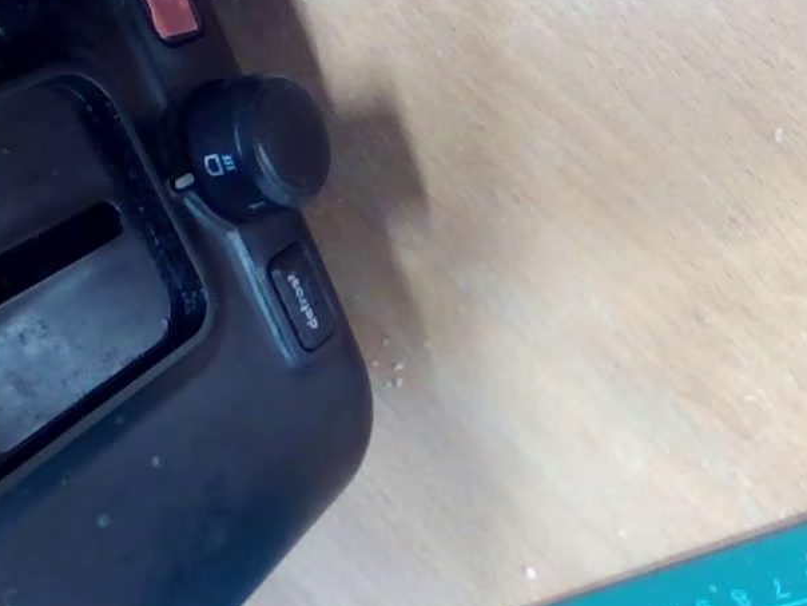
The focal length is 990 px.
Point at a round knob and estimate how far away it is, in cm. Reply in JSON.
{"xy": [251, 117], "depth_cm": 24.4}
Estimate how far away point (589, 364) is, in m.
0.319
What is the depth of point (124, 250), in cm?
23.6
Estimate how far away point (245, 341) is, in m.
0.265
